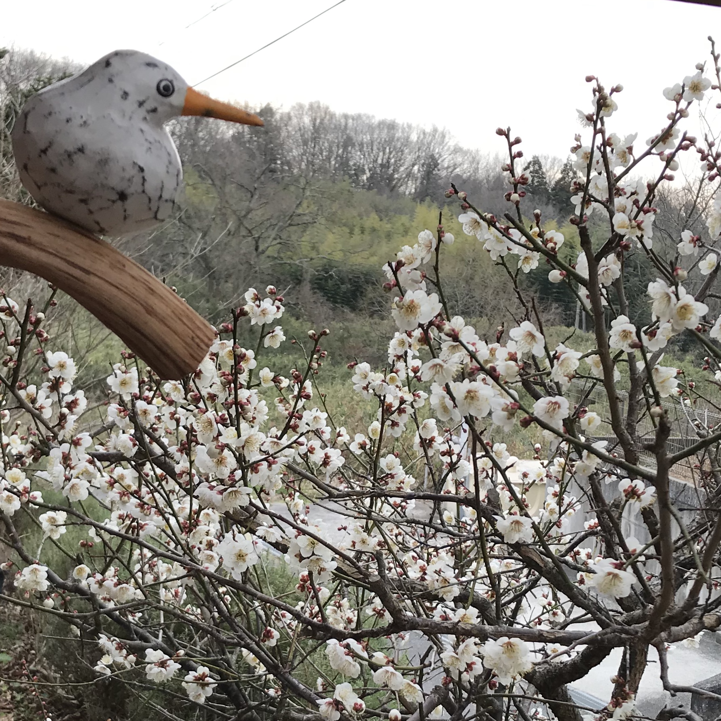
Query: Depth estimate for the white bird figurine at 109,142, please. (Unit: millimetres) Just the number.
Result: 471
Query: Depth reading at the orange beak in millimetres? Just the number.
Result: 498
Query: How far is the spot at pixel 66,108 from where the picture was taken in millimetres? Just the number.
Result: 468
